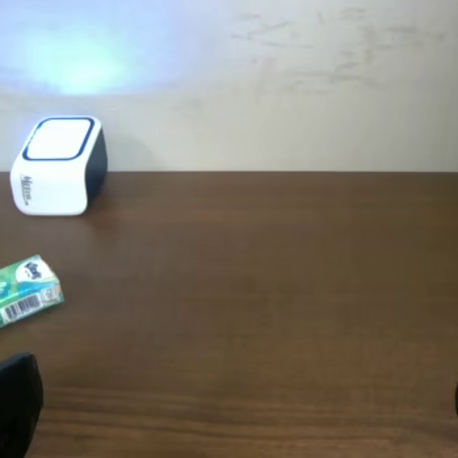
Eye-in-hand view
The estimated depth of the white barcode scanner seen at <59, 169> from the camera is 49.4 centimeters.
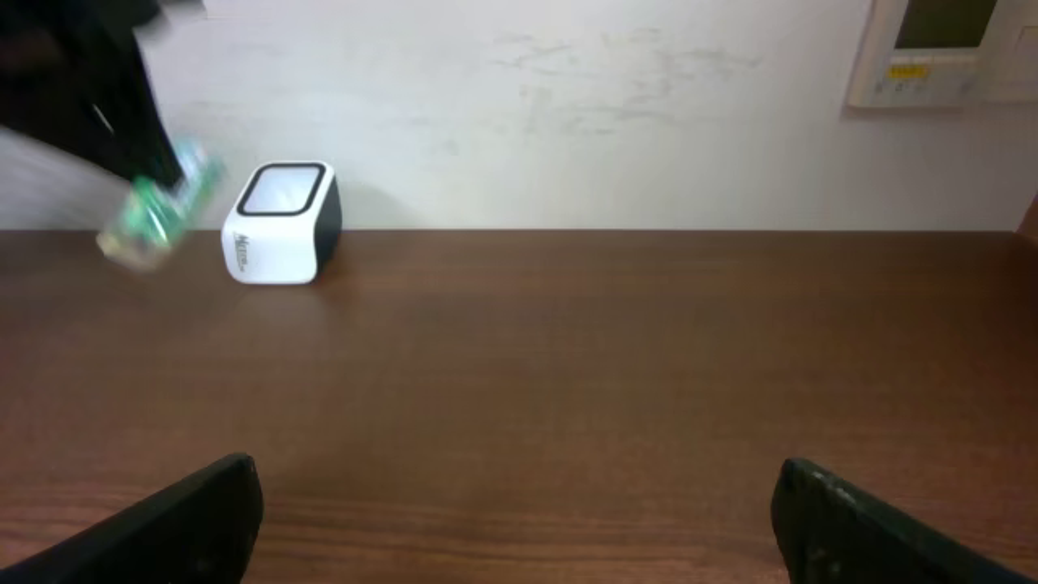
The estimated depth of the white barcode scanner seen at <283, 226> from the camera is 49.4 centimeters.
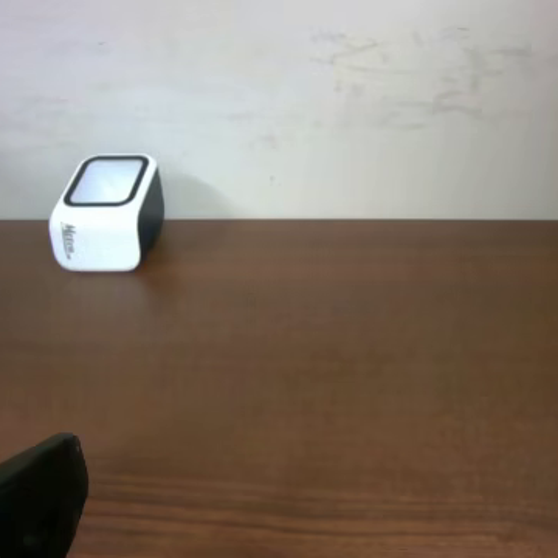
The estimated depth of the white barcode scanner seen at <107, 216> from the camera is 49.4 centimeters.
